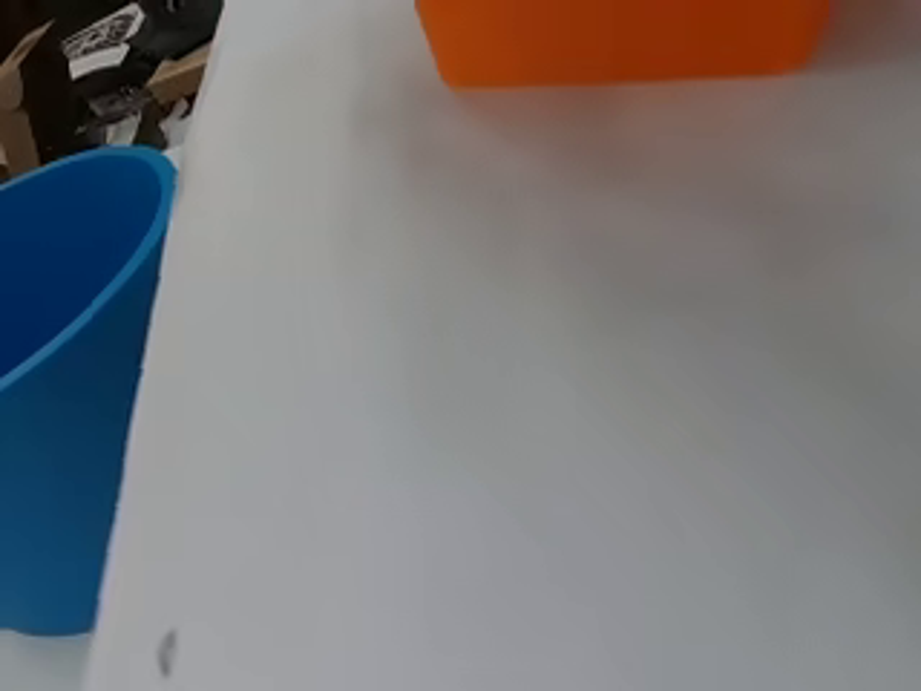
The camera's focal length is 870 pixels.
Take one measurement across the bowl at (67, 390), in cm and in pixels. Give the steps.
Actual size ≈ 19.0 cm
Edge pixels: (87, 154), (87, 629)
Size in pixels = 629 - 154 = 475 px
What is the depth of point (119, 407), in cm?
28.0
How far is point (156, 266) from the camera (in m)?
0.28
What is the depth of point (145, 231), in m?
0.39
